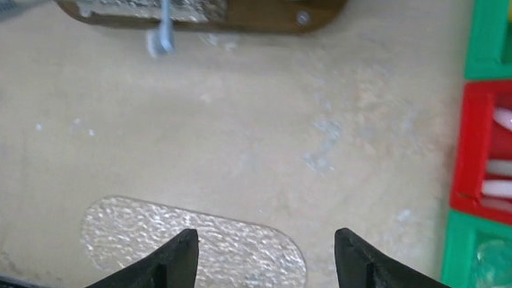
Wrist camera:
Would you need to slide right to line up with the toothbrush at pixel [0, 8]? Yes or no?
no
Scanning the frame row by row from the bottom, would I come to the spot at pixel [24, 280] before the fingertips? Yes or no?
yes
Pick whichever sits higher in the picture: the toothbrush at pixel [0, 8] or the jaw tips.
the toothbrush at pixel [0, 8]
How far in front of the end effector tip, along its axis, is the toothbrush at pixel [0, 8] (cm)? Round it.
16
